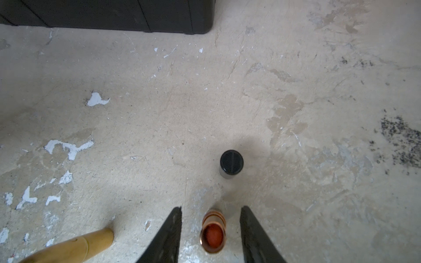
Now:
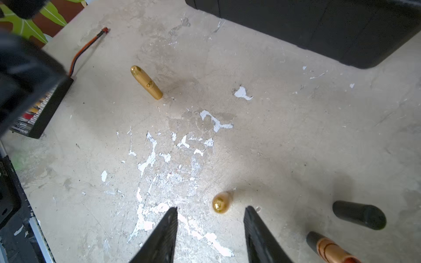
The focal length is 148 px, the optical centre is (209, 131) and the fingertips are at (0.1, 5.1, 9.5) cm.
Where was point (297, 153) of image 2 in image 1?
[172, 136]
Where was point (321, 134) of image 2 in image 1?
[188, 106]
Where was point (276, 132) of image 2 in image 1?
[145, 125]
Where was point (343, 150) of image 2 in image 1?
[211, 111]
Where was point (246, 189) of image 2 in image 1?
[128, 208]
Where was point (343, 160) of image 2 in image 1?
[214, 120]
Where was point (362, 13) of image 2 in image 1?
out of view
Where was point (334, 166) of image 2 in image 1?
[209, 129]
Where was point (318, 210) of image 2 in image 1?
[208, 183]
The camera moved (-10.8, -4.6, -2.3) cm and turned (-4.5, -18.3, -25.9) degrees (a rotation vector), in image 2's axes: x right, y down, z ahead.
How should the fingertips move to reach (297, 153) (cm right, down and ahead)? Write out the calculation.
Match in image 1: (172, 136)
Lens distortion: small
Without the rotation = (172, 136) rotated by (4.5, 18.3, 25.9) degrees = (223, 119)
Parallax in x = 223 - 297 = -74 px
Pixels from centre = 223 - 209 = 14 px
Depth = (focal length * move right - pixels from centre * move ahead) / parallax = (148 * (-10.8) - 14 * (-2.3)) / (-74) = (-1598.4 - (-32.2)) / (-74) = -1566.2 / (-74) = 21.2 cm
Right of the camera ~ 12.7 cm
Down from the camera ~ 3.0 cm
From the fingertips = (right, down, depth) - fingertips = (12.7, 3.0, 21.2) - (0.1, 5.1, 9.5) = (12.6, -2.1, 11.7) cm
Is that point where the fingertips would close? no
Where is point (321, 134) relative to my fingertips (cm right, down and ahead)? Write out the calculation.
Match in image 1: (188, 106)
Lens distortion: small
Without the rotation = (188, 106) rotated by (4.5, 18.3, 25.9) degrees = (250, 97)
Parallax in x = 250 - 321 = -71 px
Pixels from centre = 250 - 209 = 41 px
Depth = (focal length * move right - pixels from centre * move ahead) / parallax = (148 * (-10.8) - 41 * (-2.3)) / (-71) = (-1598.4 - (-94.3)) / (-71) = -1504.1 / (-71) = 21.2 cm
Right of the camera = (x - centre x) * depth / focal length = (321 - 209) * 21.2 / 148 = 16.0 cm
Down from the camera = (y - centre y) * depth / focal length = (134 - 131) * 21.2 / 148 = 0.4 cm
From the fingertips = (right, down, depth) - fingertips = (16.0, 0.4, 21.2) - (0.1, 5.1, 9.5) = (15.9, -4.7, 11.7) cm
Is that point where the fingertips would close? no
